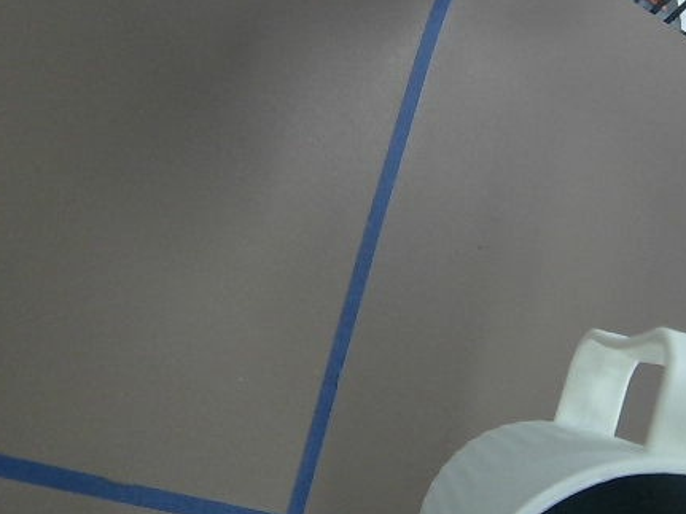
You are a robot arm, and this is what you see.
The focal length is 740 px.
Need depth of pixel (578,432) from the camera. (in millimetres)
The camera is 197mm from pixel (578,432).

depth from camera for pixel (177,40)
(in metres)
That's 0.395m.

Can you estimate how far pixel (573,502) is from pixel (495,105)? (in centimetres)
Somewhere around 30.7cm.

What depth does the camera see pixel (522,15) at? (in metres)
Estimated at 0.484m.

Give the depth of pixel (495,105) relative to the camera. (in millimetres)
Somewhere near 472mm.

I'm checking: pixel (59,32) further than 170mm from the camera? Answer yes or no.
Yes.

